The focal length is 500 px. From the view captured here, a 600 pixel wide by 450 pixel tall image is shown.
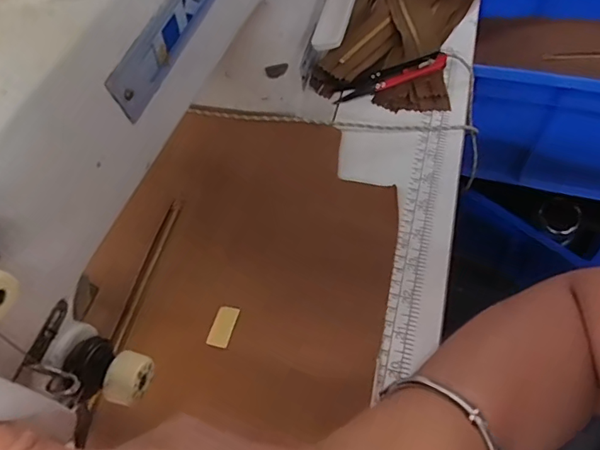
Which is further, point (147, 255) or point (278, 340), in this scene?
point (147, 255)

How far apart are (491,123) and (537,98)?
0.235 feet

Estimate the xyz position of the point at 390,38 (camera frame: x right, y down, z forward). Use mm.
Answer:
(86, -177, 462)

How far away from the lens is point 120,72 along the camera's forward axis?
201 millimetres

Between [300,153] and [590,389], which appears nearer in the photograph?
[590,389]

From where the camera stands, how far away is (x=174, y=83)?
9.35 inches

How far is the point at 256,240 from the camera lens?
1.211 feet

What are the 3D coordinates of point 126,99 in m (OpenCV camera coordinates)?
(-0.071, -0.052, 0.206)

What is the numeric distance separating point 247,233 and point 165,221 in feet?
0.217

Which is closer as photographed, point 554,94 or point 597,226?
point 554,94

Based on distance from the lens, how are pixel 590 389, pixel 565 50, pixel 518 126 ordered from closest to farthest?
1. pixel 590 389
2. pixel 518 126
3. pixel 565 50

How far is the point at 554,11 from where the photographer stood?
81.3 centimetres

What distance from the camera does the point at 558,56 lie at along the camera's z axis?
2.163ft

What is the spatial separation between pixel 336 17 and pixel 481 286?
32.97 inches

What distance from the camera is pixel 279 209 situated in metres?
0.378

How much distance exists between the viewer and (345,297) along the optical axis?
1.136 feet

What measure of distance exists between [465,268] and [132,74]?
0.989 meters

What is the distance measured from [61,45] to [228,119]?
8.79 inches

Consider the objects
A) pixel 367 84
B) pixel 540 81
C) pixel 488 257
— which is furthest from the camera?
pixel 488 257

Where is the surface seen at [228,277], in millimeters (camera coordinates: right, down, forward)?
(-50, 36, 358)

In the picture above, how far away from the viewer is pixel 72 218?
0.194m

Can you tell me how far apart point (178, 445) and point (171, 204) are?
255 mm

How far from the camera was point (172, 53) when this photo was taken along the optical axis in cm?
22.7
